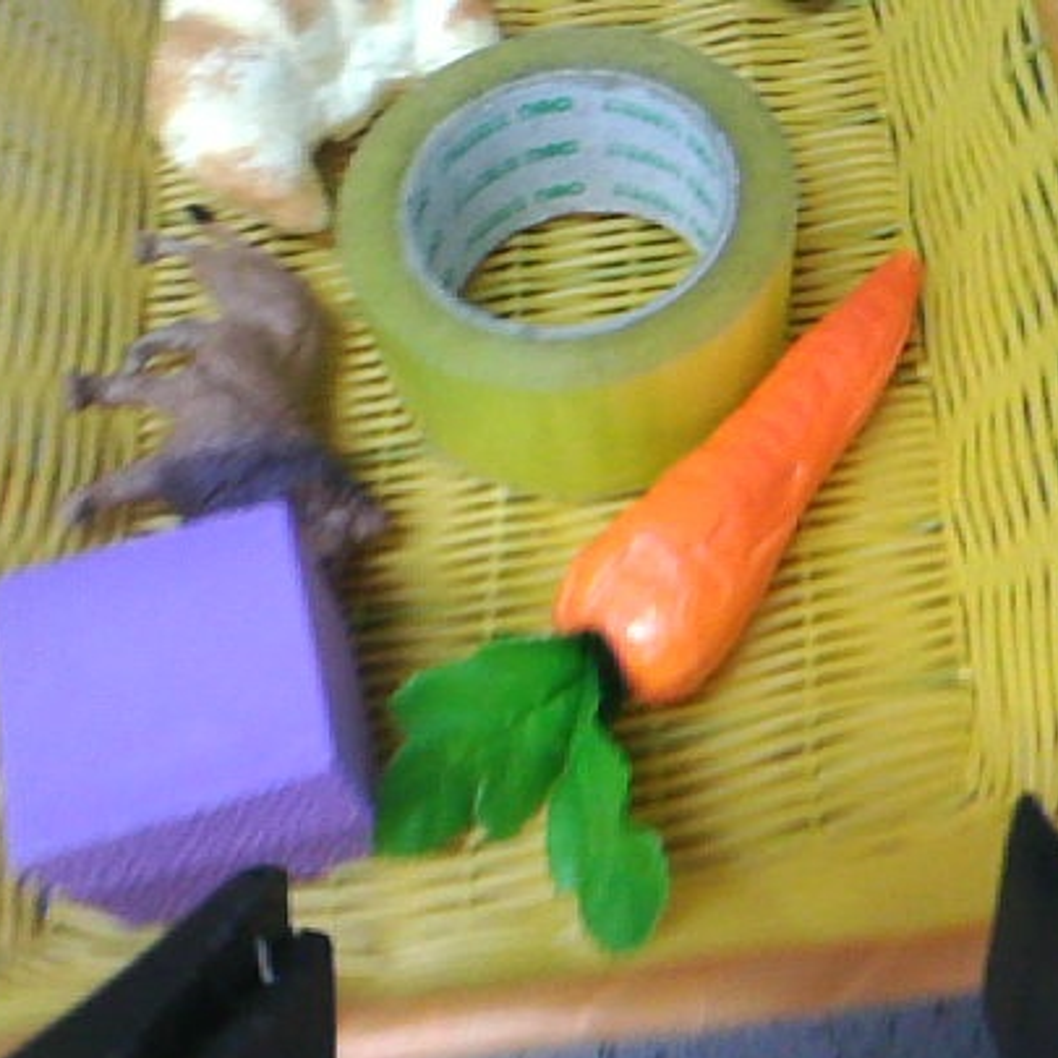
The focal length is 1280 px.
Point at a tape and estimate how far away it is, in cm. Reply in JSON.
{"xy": [549, 124], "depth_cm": 34.1}
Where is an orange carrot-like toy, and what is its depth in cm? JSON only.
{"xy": [505, 724], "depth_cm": 28.1}
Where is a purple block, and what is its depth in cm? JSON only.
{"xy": [178, 698], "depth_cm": 24.5}
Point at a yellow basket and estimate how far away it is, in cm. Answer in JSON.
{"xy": [1009, 573], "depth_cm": 29.3}
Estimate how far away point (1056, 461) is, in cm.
28.7
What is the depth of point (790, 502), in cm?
29.6
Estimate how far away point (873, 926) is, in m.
0.229
